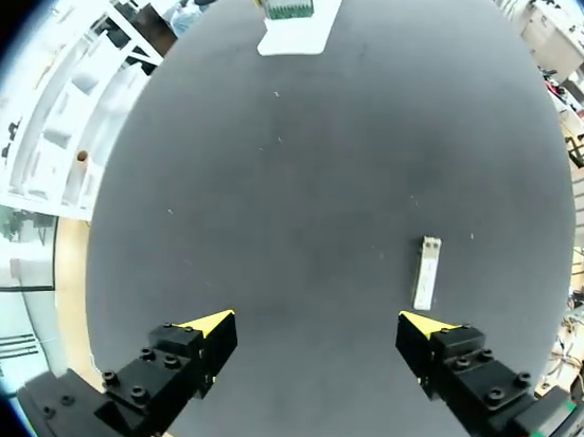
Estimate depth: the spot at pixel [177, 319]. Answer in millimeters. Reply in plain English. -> The spot at pixel [177, 319] lies at roughly 183 mm from the camera.
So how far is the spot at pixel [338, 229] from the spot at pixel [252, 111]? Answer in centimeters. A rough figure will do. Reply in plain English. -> The spot at pixel [338, 229] and the spot at pixel [252, 111] are 14 cm apart.
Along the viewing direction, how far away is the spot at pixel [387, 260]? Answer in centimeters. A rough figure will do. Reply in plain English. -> The spot at pixel [387, 260] lies at roughly 16 cm from the camera.
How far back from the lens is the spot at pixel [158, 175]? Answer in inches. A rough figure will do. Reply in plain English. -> The camera is separated from the spot at pixel [158, 175] by 9 in.
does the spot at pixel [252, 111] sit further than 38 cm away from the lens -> No
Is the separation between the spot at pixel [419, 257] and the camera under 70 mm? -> No
